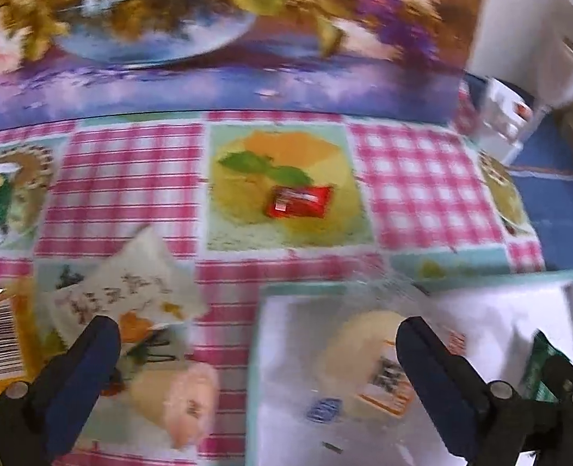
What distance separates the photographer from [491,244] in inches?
9.51

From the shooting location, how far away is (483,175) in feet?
0.913

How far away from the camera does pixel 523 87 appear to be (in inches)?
15.15

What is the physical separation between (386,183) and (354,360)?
15.4cm

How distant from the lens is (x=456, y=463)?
0.159m

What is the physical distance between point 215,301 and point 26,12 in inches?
11.24

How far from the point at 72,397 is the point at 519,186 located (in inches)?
14.74

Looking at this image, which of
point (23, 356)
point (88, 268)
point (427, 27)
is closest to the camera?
point (23, 356)

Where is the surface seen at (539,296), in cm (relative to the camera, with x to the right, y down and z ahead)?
(21.8, 5.6, 22.2)

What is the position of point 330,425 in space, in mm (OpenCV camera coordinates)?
(27, 110, 168)

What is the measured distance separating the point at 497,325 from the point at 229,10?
1.016 feet

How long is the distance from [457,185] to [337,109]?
127 millimetres

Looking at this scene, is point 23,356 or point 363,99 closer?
point 23,356

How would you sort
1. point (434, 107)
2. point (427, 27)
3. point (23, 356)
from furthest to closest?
1. point (434, 107)
2. point (427, 27)
3. point (23, 356)

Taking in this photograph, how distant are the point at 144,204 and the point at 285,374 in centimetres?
15.0

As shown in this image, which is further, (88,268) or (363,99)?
(363,99)

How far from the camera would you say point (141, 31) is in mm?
210

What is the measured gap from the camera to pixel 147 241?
0.196 meters

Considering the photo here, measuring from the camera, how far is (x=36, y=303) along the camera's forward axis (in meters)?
0.178

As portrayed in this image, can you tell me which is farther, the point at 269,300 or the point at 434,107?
the point at 434,107

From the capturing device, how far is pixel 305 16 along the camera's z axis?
0.218m

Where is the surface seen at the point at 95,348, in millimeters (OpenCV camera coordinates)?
(-55, 34, 82)

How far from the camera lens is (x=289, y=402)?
17.2 cm
